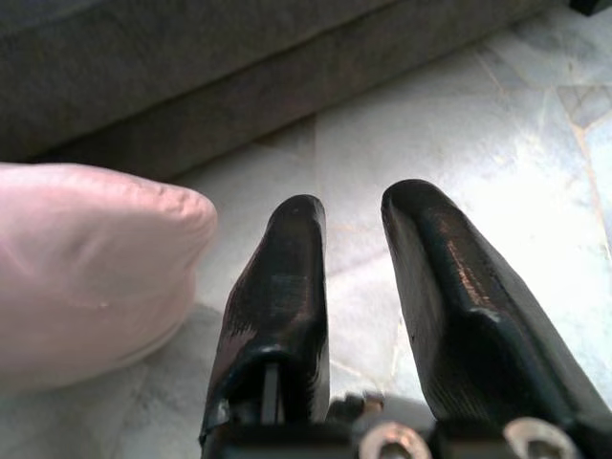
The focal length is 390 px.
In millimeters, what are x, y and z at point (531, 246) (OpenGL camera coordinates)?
(323, -37, -546)

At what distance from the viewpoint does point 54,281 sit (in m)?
0.261

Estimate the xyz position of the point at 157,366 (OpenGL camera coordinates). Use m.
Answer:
(-0.204, -0.203, -0.534)

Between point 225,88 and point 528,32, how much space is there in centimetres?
69.9

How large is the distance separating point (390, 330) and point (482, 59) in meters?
0.593

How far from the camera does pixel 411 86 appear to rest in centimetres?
75.7

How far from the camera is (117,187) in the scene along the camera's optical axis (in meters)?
0.253

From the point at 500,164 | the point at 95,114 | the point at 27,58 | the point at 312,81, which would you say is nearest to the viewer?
the point at 27,58

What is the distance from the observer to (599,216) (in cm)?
55.6

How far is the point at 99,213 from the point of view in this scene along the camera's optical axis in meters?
0.247

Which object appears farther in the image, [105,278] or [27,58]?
[27,58]

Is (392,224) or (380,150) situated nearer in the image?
(392,224)

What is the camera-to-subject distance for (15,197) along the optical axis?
24.0 cm

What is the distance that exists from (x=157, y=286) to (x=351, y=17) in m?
0.374

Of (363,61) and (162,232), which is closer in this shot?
(162,232)

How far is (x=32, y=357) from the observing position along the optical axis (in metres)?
0.299

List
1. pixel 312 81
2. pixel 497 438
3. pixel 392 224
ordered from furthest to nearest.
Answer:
pixel 312 81, pixel 392 224, pixel 497 438

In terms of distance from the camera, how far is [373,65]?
554 mm

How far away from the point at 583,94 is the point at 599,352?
0.463 metres

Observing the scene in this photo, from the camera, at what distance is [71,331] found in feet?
0.972

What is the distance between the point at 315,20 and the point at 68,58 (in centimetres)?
25.8

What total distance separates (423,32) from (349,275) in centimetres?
35.7

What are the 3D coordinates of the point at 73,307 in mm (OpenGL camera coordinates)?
(-168, -63, -279)
